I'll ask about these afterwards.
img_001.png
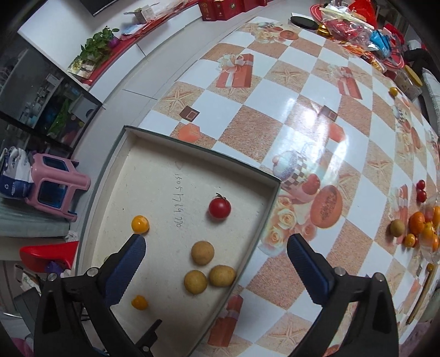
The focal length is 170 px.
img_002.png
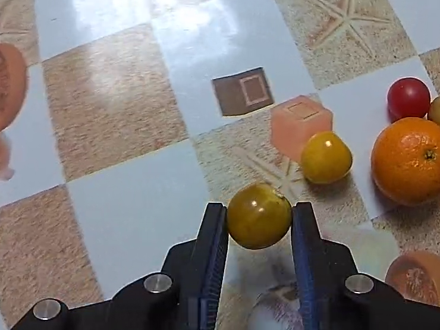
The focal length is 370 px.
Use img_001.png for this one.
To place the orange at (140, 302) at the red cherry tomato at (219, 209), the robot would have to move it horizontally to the right in the image.
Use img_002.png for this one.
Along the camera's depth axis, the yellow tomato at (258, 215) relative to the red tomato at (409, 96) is closer.
